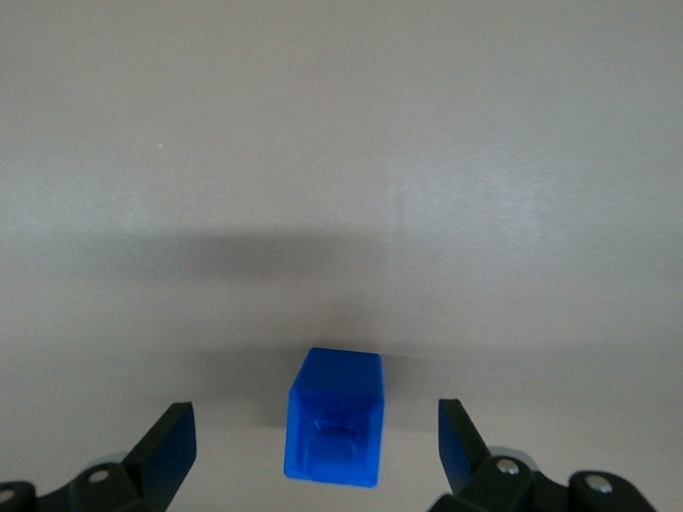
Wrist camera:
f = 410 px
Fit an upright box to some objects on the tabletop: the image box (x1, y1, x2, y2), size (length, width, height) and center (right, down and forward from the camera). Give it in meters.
- blue plastic box: [284, 348, 384, 487]; [0.045, 0.044, 0.074]; [-0.001, 0.083, 0.228] m

